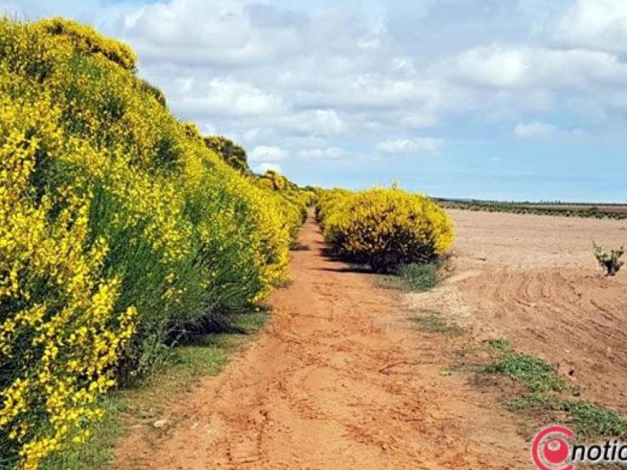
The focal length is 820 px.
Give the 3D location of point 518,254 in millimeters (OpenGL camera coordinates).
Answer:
(8698, -851, -34843)

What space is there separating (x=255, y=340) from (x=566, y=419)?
6309mm

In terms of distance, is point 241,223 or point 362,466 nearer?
point 362,466

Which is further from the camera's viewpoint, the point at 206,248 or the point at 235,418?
the point at 206,248

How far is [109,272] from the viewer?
29.2ft

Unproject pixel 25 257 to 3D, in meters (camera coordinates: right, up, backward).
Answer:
(-2.04, -0.16, -5.86)

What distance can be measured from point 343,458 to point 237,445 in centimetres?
115

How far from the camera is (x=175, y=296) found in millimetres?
11303

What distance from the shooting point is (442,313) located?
18.1 metres

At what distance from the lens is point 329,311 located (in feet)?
59.6

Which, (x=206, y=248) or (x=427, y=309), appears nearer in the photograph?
(x=206, y=248)

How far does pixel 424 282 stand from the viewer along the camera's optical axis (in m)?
23.4

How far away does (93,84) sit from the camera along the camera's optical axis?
15430 mm

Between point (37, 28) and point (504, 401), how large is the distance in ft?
38.8

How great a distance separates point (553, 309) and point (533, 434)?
9470mm

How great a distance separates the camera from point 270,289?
1667cm

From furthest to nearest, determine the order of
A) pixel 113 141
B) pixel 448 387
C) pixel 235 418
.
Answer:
pixel 113 141 > pixel 448 387 > pixel 235 418

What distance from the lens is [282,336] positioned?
49.2 ft

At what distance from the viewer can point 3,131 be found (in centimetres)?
872

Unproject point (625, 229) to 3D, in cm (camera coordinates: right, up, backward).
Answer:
(2606, 44, -6824)

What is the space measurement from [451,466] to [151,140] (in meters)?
9.57

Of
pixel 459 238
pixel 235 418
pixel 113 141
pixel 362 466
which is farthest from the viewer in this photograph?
pixel 459 238

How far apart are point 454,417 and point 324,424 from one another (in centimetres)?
166
